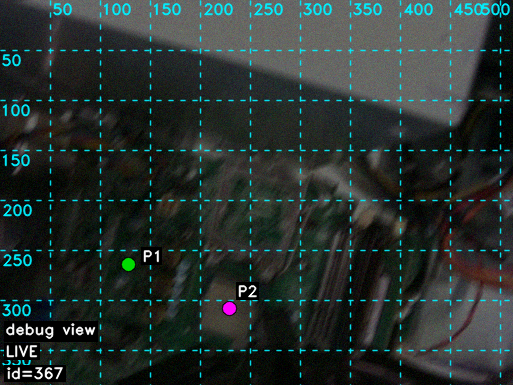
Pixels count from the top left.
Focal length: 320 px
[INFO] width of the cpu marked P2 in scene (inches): 1.3
